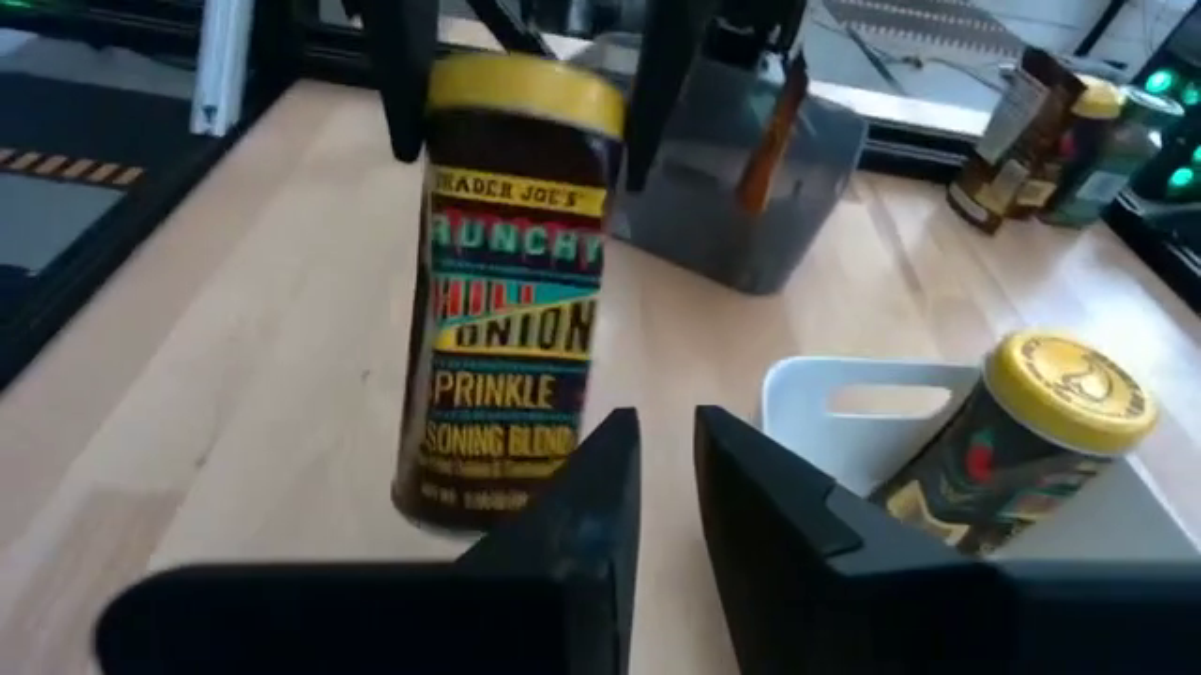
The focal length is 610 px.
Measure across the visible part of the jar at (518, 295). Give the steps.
Actual size: about 4.1 cm
Edge pixels: (416, 286), (596, 302)
Size in the image = sqrt((596 - 416)^2 + (302 - 286)^2) = 181 px
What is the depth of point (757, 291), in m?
0.39
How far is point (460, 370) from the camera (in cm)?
13.7
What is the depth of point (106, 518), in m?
0.23
